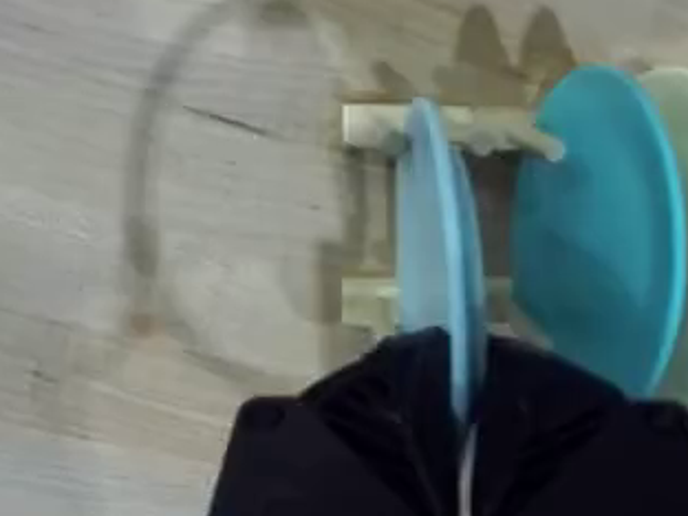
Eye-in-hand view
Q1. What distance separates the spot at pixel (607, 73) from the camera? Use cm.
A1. The estimated depth of the spot at pixel (607, 73) from the camera is 23.5 cm.

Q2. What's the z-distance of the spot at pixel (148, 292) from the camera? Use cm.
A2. The depth of the spot at pixel (148, 292) is 32.2 cm.

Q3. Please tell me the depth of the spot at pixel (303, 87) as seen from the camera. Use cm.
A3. The range from the camera to the spot at pixel (303, 87) is 30.7 cm.

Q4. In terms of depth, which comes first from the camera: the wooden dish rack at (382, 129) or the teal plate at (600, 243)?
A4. Of the teal plate at (600, 243) and the wooden dish rack at (382, 129), the one nearer the lens is the teal plate.

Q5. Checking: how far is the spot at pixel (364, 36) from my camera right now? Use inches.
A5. The camera is separated from the spot at pixel (364, 36) by 11.9 in.

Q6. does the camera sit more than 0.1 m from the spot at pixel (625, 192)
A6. yes

